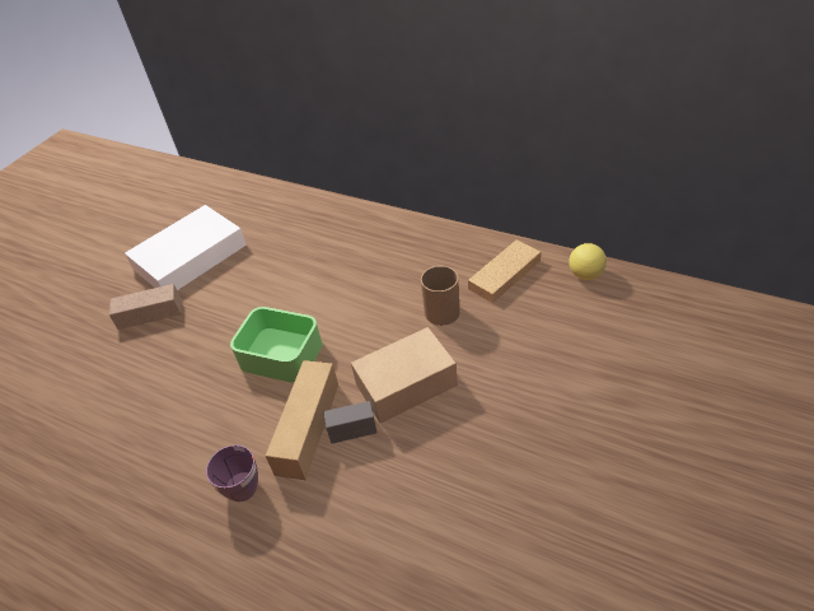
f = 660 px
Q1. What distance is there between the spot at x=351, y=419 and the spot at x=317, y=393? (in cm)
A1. 6.0

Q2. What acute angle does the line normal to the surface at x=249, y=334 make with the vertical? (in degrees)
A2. 88

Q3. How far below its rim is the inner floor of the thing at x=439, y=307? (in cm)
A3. 7.1

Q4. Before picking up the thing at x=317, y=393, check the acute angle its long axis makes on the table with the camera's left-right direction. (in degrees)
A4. 78

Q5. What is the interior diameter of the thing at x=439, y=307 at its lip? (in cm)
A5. 5.2

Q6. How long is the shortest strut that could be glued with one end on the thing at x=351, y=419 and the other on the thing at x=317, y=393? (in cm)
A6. 0.6

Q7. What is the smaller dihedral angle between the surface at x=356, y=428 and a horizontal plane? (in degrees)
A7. 89

